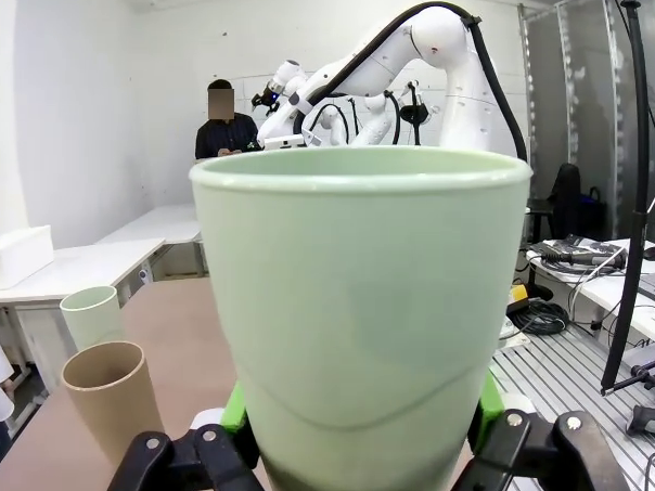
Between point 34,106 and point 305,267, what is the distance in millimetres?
2239

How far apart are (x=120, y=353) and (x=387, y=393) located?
0.363m

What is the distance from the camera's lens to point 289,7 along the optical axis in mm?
3102

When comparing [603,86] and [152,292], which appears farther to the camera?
[603,86]

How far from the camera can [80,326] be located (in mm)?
439

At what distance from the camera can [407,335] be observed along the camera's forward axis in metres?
0.067

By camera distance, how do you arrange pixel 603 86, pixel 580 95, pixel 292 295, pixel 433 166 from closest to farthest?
pixel 292 295, pixel 433 166, pixel 603 86, pixel 580 95

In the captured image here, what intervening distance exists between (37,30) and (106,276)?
62.06 inches

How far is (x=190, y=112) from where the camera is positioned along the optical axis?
3.195 meters

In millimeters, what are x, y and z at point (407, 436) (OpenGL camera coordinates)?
(18, -42, -79)

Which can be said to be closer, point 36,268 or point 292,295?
point 292,295

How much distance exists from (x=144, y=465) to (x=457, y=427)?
7.8 cm

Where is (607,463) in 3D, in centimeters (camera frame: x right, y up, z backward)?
(6.6, -5.0, -6.4)

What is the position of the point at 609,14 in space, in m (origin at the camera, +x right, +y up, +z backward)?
(2.231, 1.831, -2.120)

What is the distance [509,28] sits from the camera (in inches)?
134.65

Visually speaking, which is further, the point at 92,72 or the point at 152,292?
the point at 92,72

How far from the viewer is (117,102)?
2563mm

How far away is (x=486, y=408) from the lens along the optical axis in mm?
98

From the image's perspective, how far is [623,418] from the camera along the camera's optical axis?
20.02 inches

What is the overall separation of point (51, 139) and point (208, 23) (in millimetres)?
1946

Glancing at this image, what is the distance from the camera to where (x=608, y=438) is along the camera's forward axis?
0.480 m

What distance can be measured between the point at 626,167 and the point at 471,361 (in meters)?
3.256

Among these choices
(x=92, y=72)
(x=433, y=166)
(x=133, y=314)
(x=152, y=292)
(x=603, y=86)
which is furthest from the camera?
(x=603, y=86)
